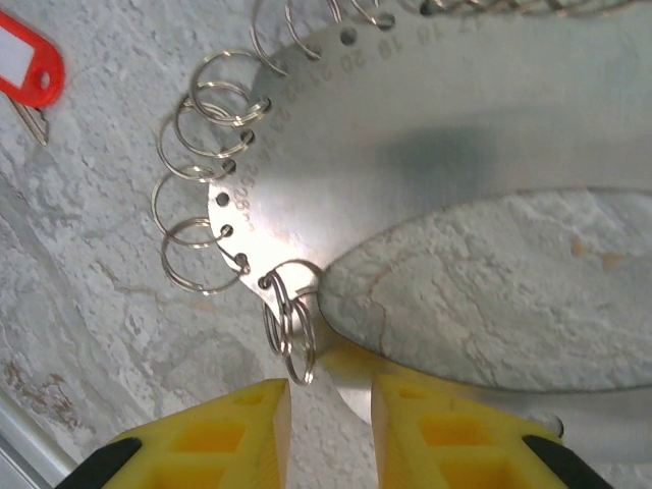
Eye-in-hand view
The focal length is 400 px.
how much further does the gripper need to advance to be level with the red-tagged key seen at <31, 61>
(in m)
About 0.070m.

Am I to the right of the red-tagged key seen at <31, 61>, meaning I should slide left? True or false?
True

